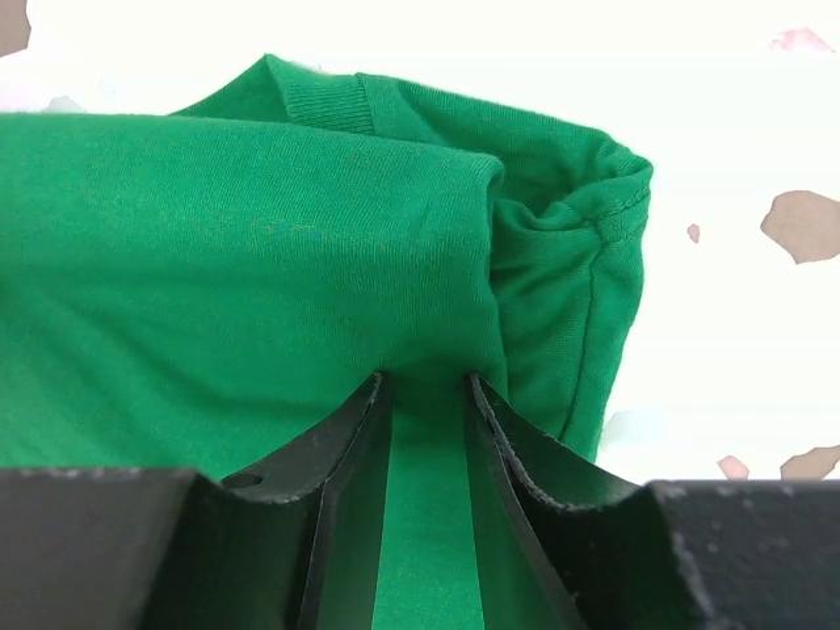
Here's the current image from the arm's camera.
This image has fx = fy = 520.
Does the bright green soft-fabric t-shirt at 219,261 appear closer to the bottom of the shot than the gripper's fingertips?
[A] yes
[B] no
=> B
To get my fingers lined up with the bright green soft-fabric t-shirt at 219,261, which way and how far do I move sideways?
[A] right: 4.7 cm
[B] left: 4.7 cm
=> B
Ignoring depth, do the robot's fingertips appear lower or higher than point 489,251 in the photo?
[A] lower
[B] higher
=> A
